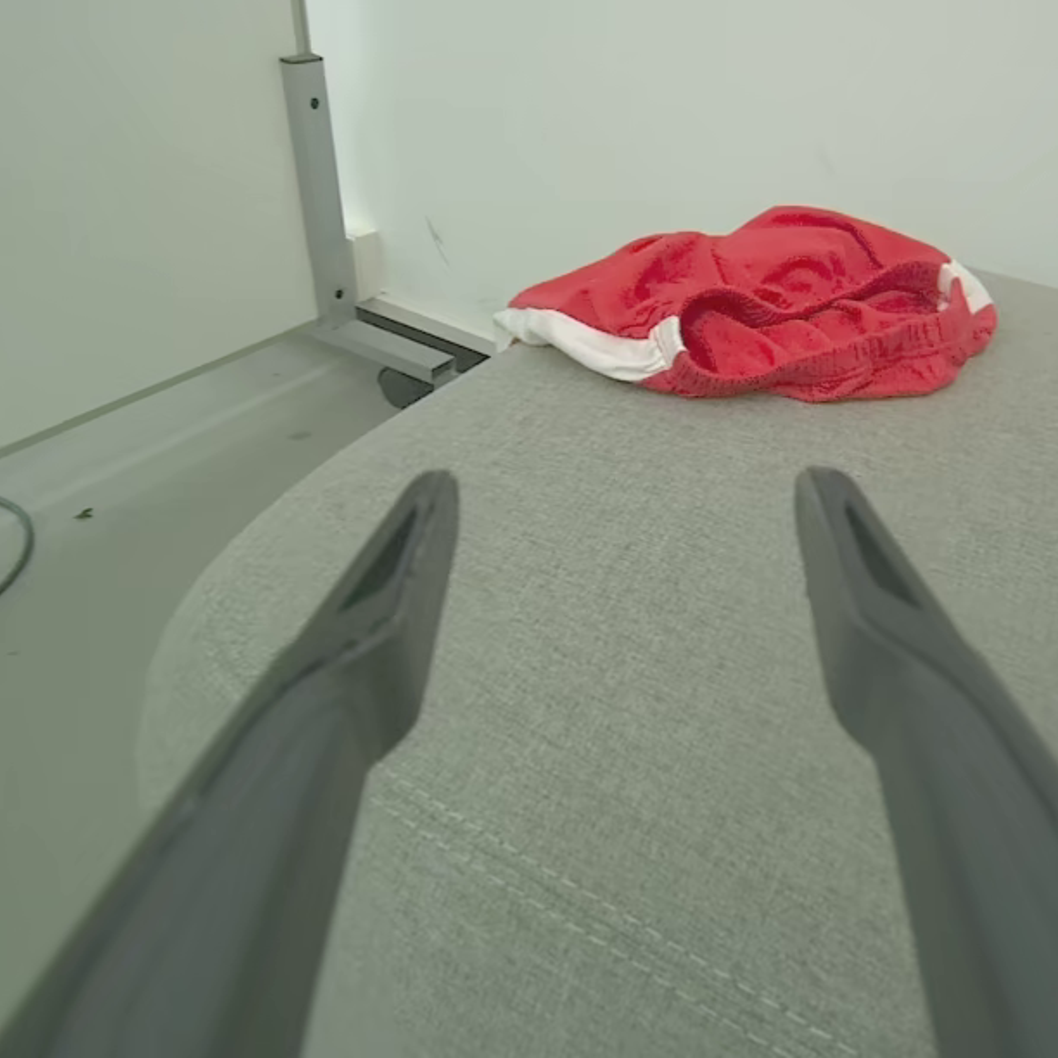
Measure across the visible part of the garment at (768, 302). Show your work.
Actual size ≈ 25.0 cm
Edges: (518, 292), (995, 312)
Size in the image = √((995 - 518)² + (312 - 292)²) = 477 px
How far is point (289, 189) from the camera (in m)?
0.93
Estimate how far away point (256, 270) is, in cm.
92.5
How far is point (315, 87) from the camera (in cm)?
89.6
